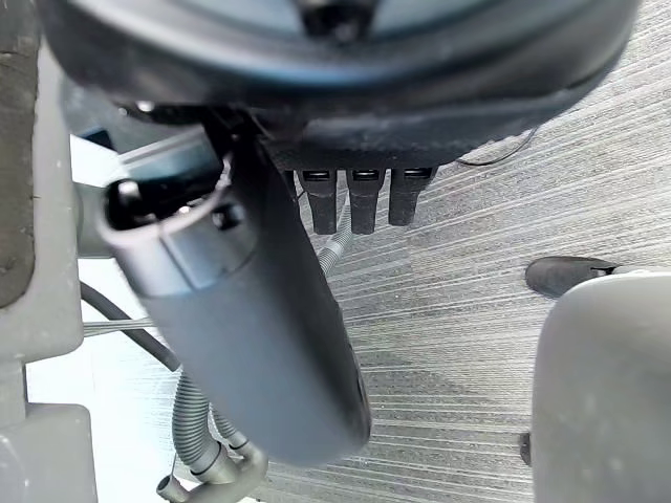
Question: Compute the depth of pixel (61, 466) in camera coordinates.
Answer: About 19.1 centimetres.

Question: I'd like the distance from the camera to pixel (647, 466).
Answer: About 12.2 centimetres.

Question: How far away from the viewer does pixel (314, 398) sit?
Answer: About 6.3 centimetres.

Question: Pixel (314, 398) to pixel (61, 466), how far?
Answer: About 23.5 centimetres.

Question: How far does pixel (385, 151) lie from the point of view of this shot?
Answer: About 8.6 centimetres.

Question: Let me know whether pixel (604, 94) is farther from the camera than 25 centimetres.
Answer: Yes.

